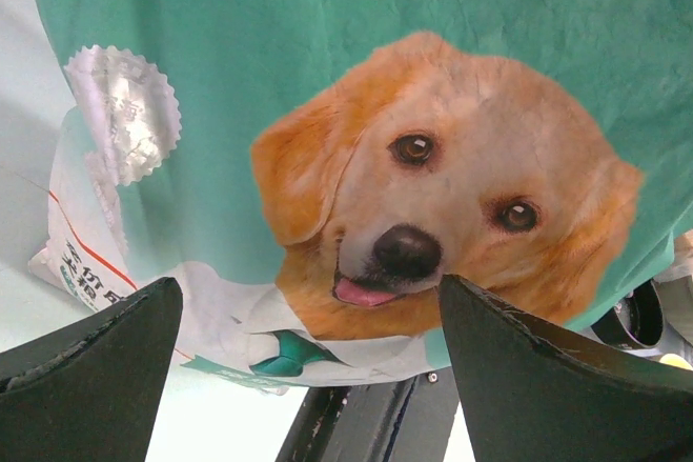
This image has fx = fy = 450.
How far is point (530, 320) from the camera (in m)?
0.103
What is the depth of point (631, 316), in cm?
59.9
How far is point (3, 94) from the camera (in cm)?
34.5
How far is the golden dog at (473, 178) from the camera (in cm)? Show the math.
True span ≈ 10.4 cm
Opposite edges: (261, 196), (631, 165)
Apparent span = sqrt((631 - 261)^2 + (196 - 165)^2) = 371 px
Depth = focal length * true span / apparent span = 450 * 10.4 / 371 = 12.6 cm
